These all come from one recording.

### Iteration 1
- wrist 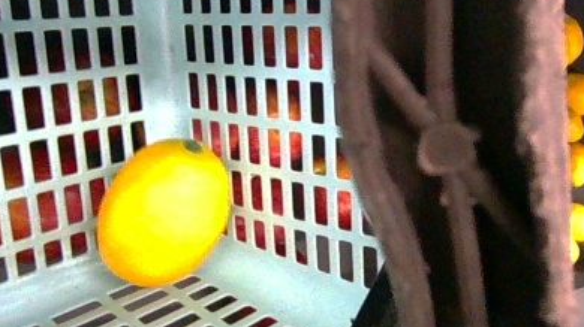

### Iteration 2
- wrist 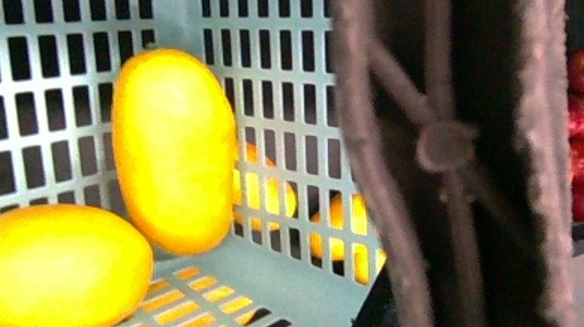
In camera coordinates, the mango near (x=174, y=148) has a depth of 28.0 centimeters.
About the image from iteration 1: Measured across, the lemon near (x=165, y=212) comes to 6.4 centimeters.
